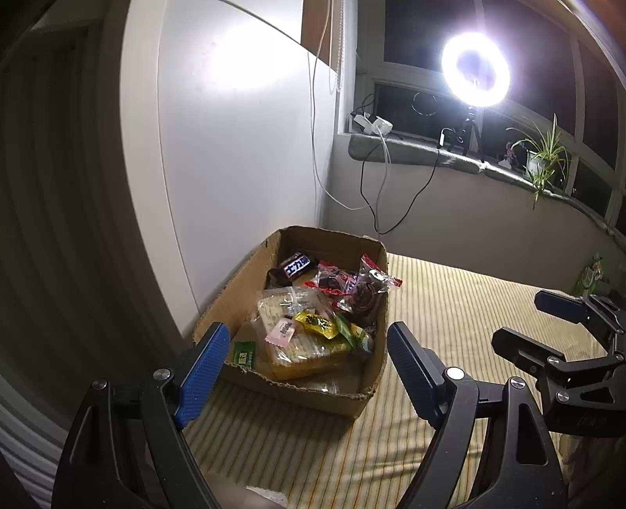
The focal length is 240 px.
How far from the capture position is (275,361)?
0.21 meters

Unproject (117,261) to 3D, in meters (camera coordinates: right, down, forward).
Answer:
(-0.172, 0.002, 0.166)

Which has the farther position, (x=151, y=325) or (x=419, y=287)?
(x=419, y=287)

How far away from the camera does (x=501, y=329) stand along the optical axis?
0.11m

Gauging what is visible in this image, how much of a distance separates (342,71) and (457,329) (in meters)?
0.73

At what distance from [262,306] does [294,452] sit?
16.0cm

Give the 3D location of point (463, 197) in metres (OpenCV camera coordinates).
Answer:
(0.482, -0.192, 0.617)

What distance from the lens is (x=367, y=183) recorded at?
701 millimetres

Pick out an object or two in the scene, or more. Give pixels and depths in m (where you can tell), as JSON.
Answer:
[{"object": "green packet", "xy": [591, 276]}, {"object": "large clear biscuit pack", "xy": [297, 352]}, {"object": "pink sachet", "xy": [282, 331], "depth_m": 0.228}, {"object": "windowsill", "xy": [411, 151], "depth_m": 0.609}, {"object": "ring light", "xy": [475, 69]}, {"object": "dark chocolate bar", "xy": [297, 267], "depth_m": 0.357}]

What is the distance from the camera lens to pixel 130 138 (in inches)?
4.46

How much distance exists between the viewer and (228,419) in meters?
0.18

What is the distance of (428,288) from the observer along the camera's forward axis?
14.34 inches

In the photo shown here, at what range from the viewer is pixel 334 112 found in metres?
0.61

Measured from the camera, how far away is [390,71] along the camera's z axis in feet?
3.30

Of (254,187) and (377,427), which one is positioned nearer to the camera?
(377,427)

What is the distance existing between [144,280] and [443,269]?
0.46m

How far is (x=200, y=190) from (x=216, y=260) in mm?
88
